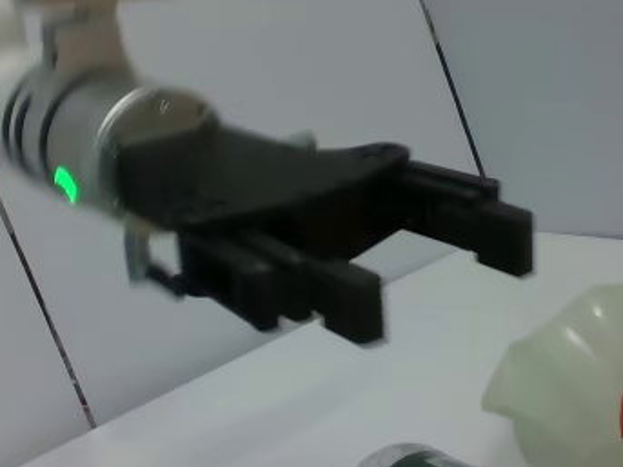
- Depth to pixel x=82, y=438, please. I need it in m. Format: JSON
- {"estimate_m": 0.877}
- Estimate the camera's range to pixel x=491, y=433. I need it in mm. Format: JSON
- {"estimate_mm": 623}
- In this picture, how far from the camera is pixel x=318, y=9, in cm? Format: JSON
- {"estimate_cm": 94.4}
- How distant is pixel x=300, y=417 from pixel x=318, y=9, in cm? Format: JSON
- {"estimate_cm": 37.3}
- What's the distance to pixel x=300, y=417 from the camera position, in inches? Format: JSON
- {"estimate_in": 29.5}
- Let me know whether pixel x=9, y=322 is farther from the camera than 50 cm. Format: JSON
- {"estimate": true}
